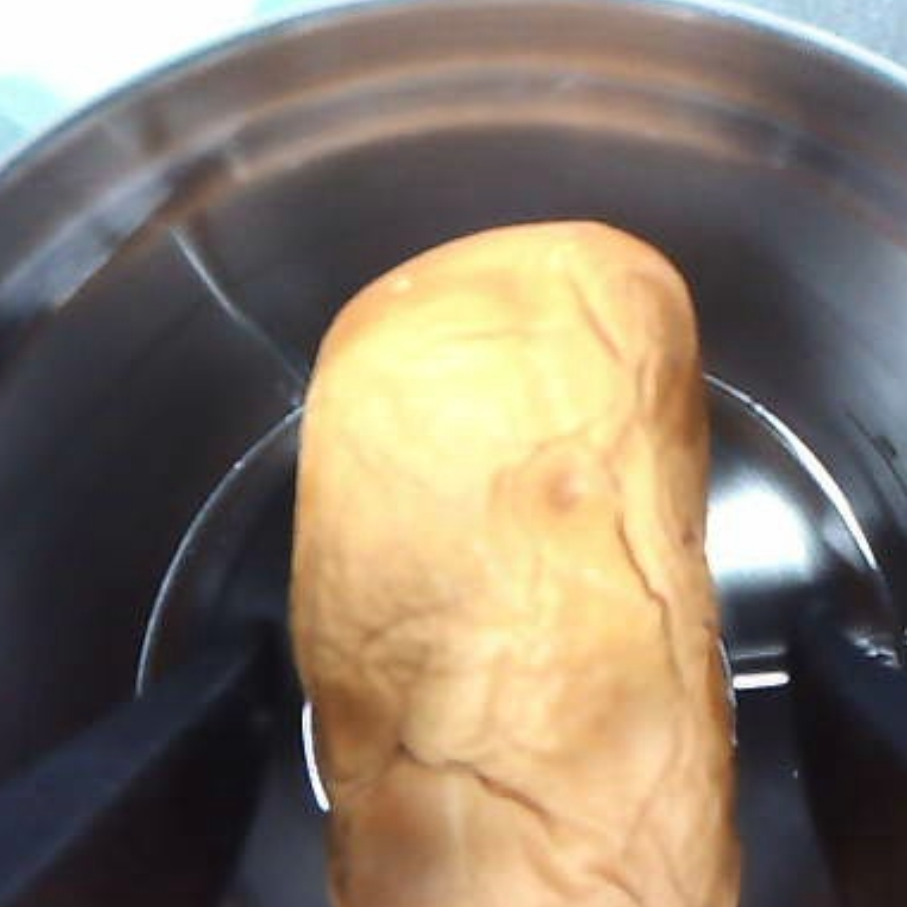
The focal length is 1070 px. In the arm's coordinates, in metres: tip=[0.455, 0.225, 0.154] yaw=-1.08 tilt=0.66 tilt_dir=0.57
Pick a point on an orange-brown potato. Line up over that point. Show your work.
Orange-brown potato: at (513, 589)
Spot straight below the gripper: (539, 651)
Gap right in the picture ≈ -0.001 m
Gap up in the picture ≈ 0.004 m
Picture right, in the arm's axes = (cos(yaw), sin(yaw)) = (cos(-1.08), sin(-1.08)) = (0.471, -0.882)
Picture up, in the arm's axes = (-sin(yaw), cos(yaw)) = (0.882, 0.471)
Move = gap right × picture right + gap up × picture up = -0.001 × (0.471, -0.882) + 0.004 × (0.882, 0.471) = (0.003, 0.003) m
Target = tip + move = (0.455, 0.225) + (0.003, 0.003) = (0.458, 0.228) m
Length of the move = √(0.003² + 0.003²) = 0.004 m
Lined up before the move (within 0.02 m)? 0.004 < 0.02, so yes
